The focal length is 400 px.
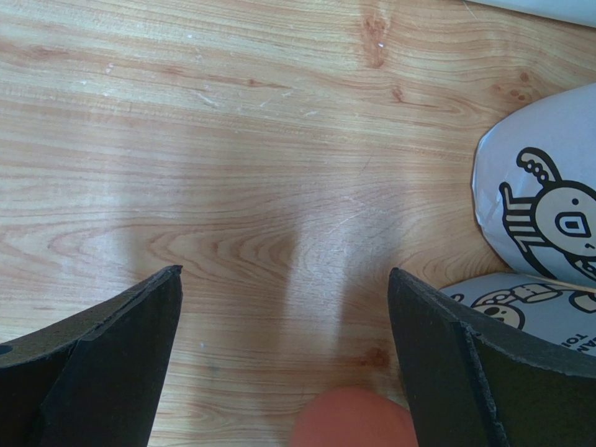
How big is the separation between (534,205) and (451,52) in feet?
0.31

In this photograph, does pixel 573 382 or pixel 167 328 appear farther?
pixel 167 328

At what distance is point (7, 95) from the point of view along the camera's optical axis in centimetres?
17.1

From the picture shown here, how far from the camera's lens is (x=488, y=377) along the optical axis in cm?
7.9

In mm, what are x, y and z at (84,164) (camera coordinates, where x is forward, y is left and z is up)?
(180, 97, 27)

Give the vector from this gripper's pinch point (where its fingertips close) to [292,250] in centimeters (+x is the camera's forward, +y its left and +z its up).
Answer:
(5.6, -0.2, 0.7)

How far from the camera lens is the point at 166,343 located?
0.13m

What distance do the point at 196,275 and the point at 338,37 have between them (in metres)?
0.14

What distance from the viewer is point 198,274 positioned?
195mm

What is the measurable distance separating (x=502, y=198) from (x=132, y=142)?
0.18 meters

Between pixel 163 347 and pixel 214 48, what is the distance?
13.8 cm

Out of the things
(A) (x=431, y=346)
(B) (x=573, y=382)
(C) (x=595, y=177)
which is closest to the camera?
(B) (x=573, y=382)

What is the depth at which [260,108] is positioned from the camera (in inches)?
7.74

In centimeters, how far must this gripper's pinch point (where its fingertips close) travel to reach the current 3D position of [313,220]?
6.3

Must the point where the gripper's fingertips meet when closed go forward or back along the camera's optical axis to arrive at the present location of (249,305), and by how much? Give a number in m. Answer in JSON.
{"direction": "forward", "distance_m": 0.054}

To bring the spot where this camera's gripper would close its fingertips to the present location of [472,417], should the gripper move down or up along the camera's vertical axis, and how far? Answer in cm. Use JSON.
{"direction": "down", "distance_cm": 2.0}

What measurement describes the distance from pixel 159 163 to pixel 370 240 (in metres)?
0.11

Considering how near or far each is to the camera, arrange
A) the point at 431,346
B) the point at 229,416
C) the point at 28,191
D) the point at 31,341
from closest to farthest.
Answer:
the point at 31,341 → the point at 431,346 → the point at 28,191 → the point at 229,416

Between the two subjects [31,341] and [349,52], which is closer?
[31,341]

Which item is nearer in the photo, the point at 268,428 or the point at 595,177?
the point at 595,177

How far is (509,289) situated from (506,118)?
0.09 metres

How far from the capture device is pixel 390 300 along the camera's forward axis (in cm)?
14.5

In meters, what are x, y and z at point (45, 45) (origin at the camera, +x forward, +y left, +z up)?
(0.173, 0.111, 0.078)

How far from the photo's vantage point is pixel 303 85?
20.1 cm

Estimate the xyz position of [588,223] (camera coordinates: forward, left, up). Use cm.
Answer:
(16.2, -11.5, 0.0)

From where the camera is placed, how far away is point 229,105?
193 mm

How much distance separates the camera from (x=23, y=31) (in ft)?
0.56
